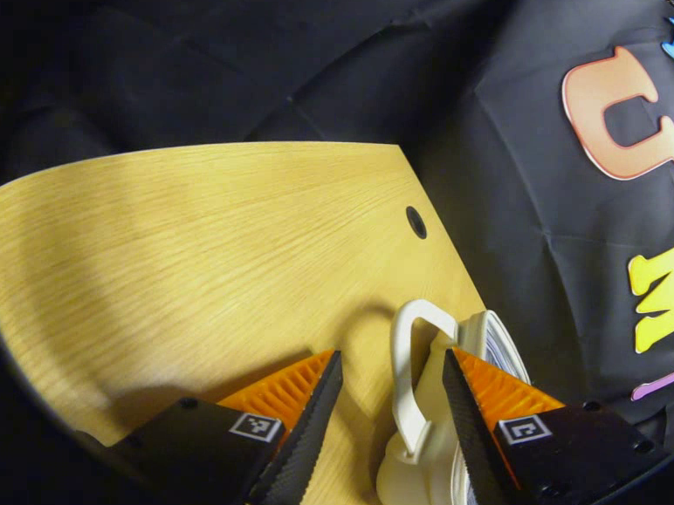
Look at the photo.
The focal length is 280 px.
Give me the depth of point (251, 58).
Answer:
From where the picture was taken, point (251, 58) is about 347 mm away.
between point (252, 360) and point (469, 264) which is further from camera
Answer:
Comparing point (252, 360) with point (469, 264), the object at greater depth is point (469, 264).
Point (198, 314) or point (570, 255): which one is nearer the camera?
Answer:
In this photo, of point (198, 314) and point (570, 255), the one closer to the camera is point (198, 314).
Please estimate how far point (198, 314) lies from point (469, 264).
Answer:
The 3D distance between point (198, 314) and point (469, 264) comes to 506 mm.
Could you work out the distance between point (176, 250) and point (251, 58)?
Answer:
The Euclidean distance from point (176, 250) to point (251, 58) measures 444 mm.
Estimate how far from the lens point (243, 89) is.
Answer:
The distance between the lens and point (243, 89) is 410 mm.
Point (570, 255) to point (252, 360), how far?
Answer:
A string stretched from point (570, 255) to point (252, 360) would measure 551 mm.
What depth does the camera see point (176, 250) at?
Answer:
Point (176, 250) has a depth from the camera of 113 mm.
